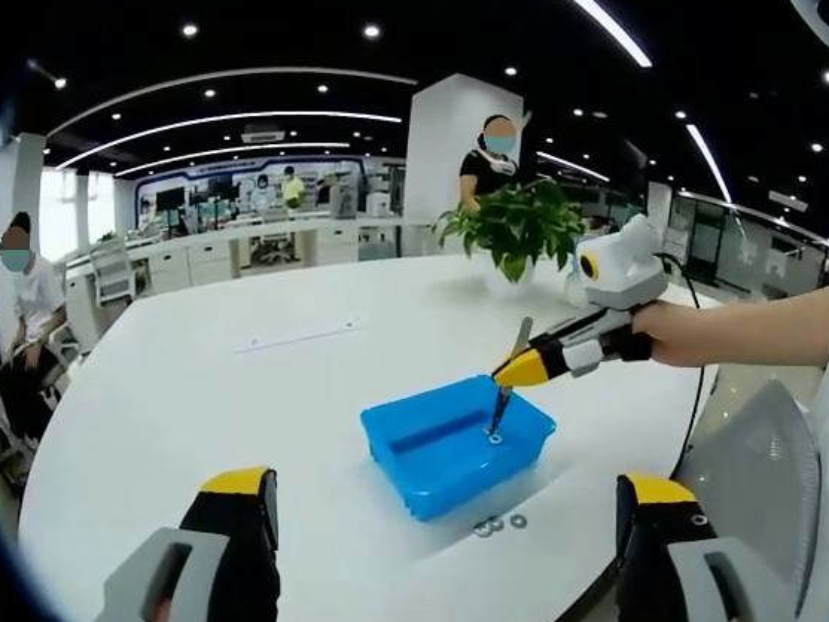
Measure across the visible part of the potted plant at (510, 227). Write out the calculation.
Physical size: about 23.7 cm
Edge pixels: (497, 192), (530, 277)
Apparent size = sqrt((530 - 497)^2 + (277 - 192)^2) = 91 px
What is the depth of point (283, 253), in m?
4.27
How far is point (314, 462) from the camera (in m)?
0.29
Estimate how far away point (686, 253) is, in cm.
452.9
